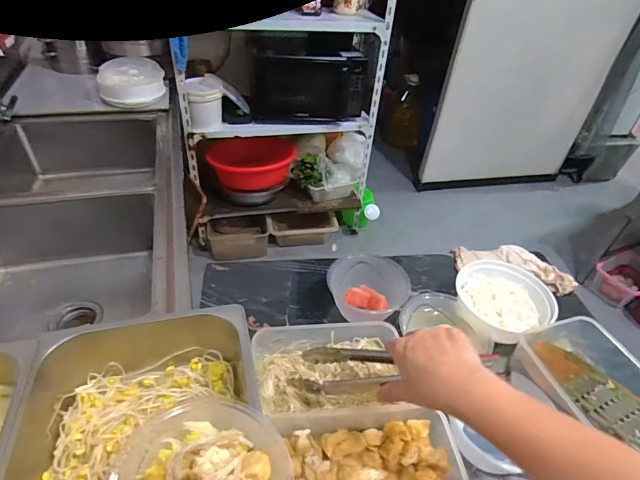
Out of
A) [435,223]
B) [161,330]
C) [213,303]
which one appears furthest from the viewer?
[435,223]

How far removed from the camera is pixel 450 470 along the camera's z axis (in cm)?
48.6

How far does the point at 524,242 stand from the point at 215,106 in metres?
1.851

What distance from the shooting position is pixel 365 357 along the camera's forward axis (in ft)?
1.789

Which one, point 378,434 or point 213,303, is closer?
point 378,434

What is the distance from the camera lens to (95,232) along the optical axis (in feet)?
3.866

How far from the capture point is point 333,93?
1.723 m

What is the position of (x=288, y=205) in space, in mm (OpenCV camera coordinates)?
(-163, -174, 2045)

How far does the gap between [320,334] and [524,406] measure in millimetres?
372

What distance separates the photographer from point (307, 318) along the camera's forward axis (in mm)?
732

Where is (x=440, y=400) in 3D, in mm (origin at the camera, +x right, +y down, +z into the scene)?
(106, 141, 352)

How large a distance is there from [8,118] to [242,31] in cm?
99.8

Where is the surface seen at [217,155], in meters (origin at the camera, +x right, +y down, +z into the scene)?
(-0.464, -0.384, 1.811)

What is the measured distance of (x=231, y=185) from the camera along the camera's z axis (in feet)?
6.261

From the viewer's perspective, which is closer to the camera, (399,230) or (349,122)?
(349,122)

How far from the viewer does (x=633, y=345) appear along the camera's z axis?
1.916m

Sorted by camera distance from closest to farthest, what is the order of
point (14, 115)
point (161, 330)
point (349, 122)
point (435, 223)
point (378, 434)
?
point (378, 434) → point (161, 330) → point (14, 115) → point (349, 122) → point (435, 223)

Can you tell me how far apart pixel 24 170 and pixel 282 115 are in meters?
0.954

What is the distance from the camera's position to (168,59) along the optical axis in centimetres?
147.3

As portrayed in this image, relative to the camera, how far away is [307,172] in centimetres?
193.6

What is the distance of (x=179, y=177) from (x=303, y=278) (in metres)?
0.466

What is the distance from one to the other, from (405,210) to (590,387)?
1983mm

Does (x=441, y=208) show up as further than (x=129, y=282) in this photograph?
Yes
